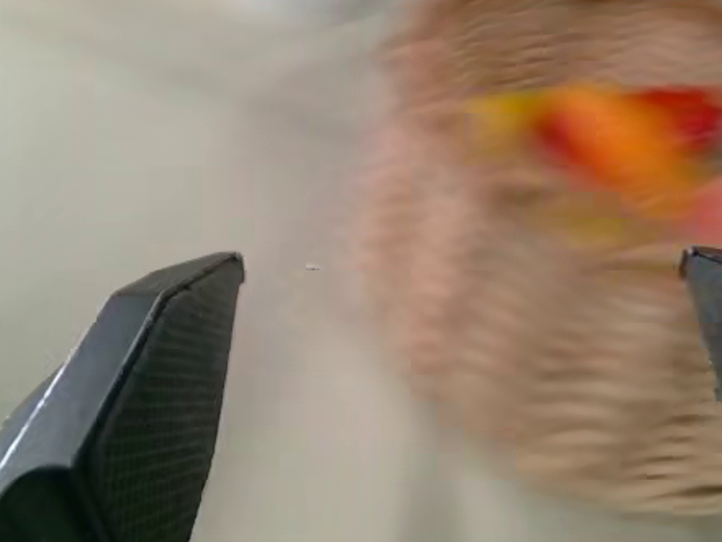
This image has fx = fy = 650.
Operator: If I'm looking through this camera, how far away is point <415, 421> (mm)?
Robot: approximately 194 mm
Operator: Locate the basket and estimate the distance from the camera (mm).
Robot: <544, 344>, 160 mm
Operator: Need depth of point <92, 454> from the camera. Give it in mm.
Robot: approximately 59 mm
